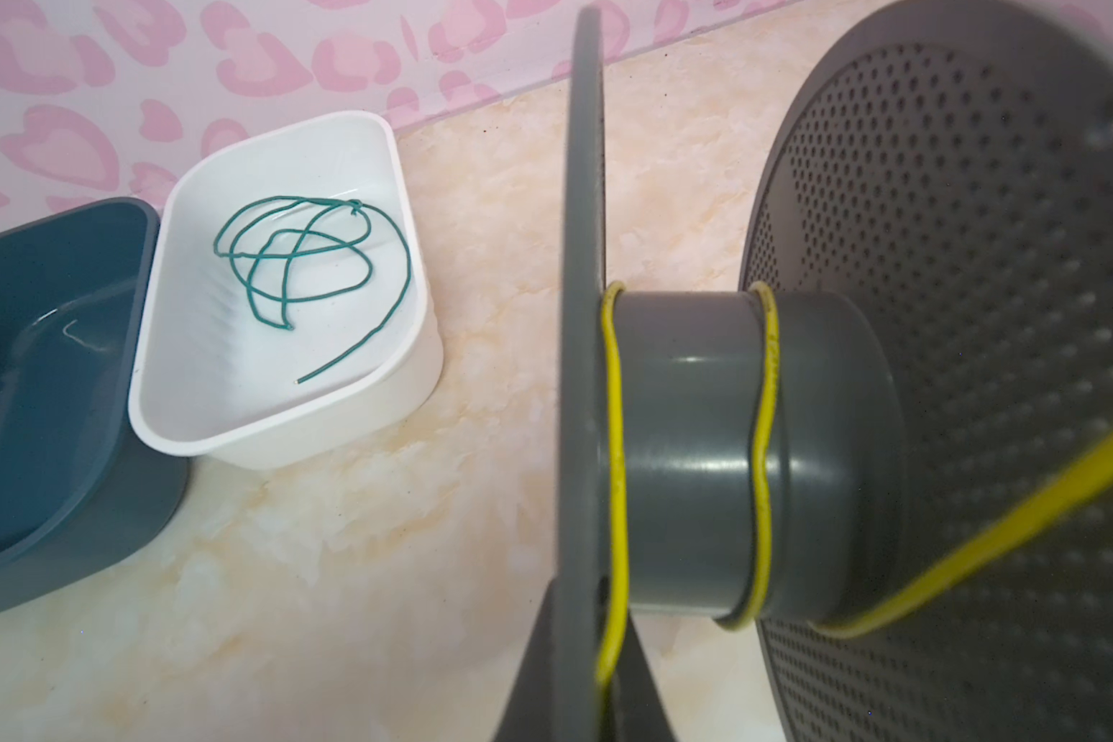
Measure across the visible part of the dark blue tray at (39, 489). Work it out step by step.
Physical span ~ 24.4 cm
Opposite edges: (48, 218), (48, 592)
Span in the image = 592 - 218 = 374 px
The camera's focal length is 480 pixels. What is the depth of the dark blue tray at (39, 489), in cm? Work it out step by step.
Distance = focal length * physical span / span in the image = 480 * 24.4 / 374 = 31.3 cm
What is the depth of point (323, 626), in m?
0.251
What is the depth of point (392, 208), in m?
0.398
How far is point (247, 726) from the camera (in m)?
0.231
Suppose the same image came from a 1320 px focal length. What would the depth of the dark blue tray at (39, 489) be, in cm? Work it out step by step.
Distance = focal length * physical span / span in the image = 1320 * 24.4 / 374 = 86.1 cm
